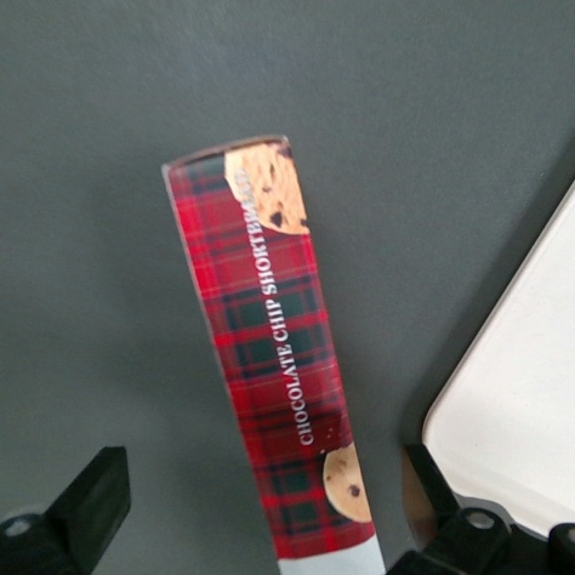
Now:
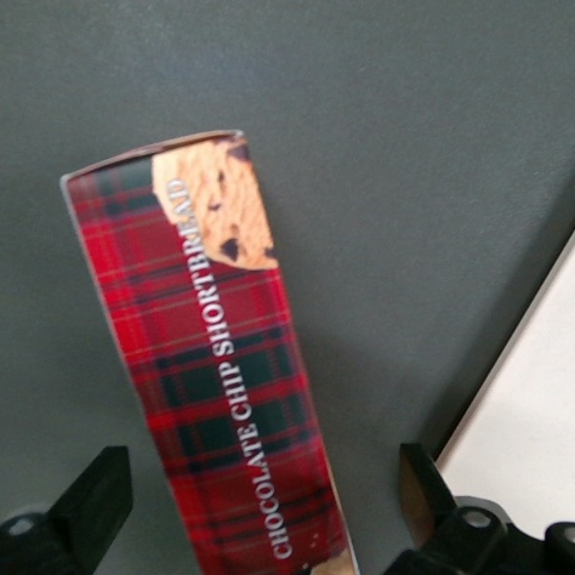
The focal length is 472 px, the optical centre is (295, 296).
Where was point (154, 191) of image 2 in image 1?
[226, 177]
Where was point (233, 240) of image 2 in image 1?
[279, 213]
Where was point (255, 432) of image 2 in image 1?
[290, 350]
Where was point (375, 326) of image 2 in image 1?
[383, 293]
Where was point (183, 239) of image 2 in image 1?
[244, 211]
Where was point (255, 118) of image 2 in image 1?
[290, 121]
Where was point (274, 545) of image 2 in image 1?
[300, 435]
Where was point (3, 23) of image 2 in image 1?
[97, 47]
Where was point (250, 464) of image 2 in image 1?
[285, 373]
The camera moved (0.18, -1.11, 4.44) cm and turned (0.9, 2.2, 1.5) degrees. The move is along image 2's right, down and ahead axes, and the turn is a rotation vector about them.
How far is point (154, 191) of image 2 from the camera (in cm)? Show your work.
In image 1: (226, 177)
Lens distortion: small
Corrected for the turn = (226, 177) rotated by (-0.9, -2.2, -1.5) degrees = (205, 186)
Disparity in x = 205 - 154 = 51 px
Pixels from centre = 205 - 295 = -90 px
Depth = (focal length * move right - pixels from centre * move ahead) / disparity = (472 * 0.18 - (-90) * 4.44) / 51 = (84.96 - (-399.6)) / 51 = 484.56 / 51 = 9.5 cm
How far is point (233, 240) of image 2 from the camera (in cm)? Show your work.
In image 1: (279, 213)
Lens distortion: small
Corrected for the turn = (279, 213) rotated by (-0.9, -2.2, -1.5) degrees = (259, 221)
Disparity in x = 259 - 233 = 26 px
Pixels from centre = 259 - 295 = -36 px
Depth = (focal length * move right - pixels from centre * move ahead) / disparity = (472 * 0.18 - (-36) * 4.44) / 26 = (84.96 - (-159.84)) / 26 = 244.8 / 26 = 9.4 cm
